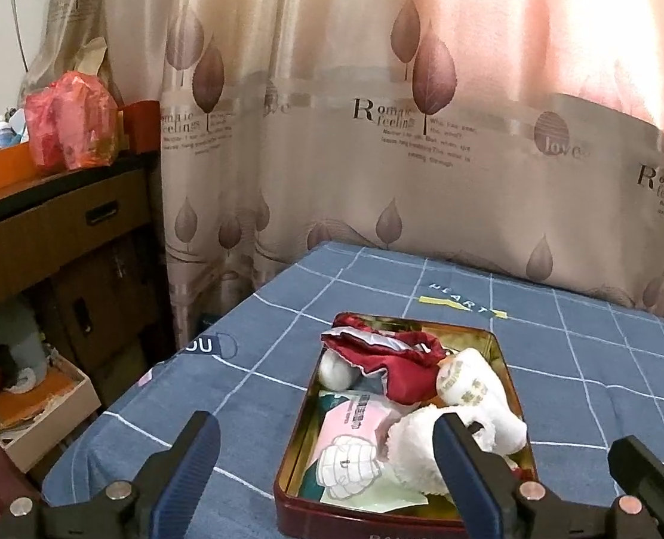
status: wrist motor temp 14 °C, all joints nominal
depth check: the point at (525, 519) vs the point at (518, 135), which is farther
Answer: The point at (518, 135)
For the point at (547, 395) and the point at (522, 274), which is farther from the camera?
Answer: The point at (522, 274)
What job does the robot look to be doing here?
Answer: It looks like it's picking items out of a box or putting them in, though a still can't show which.
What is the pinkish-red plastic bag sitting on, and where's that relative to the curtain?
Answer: On the wooden desk, left of the curtain
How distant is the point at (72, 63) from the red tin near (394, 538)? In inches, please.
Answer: ~52.1 in
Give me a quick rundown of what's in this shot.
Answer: Robot gripper fingers are in front of an open box of mixed soft items on a blue checked cloth, with a patterned curtain behind and a wooden desk on the left.
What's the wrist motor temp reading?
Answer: The wrist motor is at 14 °C.
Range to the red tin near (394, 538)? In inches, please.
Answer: ~6.9 in
